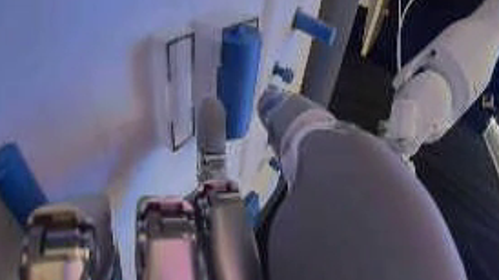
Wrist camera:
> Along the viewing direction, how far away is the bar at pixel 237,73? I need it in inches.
5.6 inches.
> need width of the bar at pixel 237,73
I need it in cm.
I'd estimate 2.5 centimeters.
